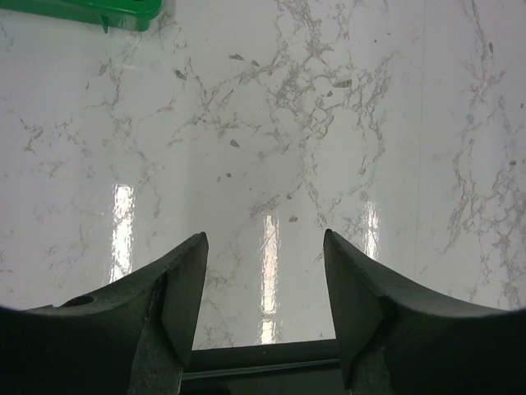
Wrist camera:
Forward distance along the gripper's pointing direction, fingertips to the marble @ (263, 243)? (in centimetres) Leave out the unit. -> 10.5
